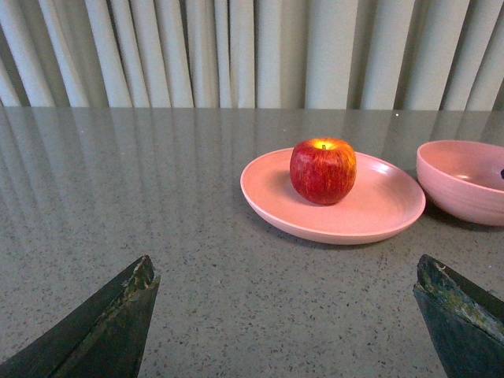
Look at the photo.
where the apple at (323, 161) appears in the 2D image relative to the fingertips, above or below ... above
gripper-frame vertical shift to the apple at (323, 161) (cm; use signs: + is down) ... 6
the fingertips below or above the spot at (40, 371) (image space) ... above
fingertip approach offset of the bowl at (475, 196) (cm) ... 16
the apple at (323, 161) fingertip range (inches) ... 9
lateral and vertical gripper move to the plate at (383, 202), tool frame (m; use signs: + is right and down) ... [0.14, 0.11]
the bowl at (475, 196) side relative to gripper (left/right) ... right
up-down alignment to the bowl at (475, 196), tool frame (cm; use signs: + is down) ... 7
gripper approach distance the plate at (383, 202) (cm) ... 22
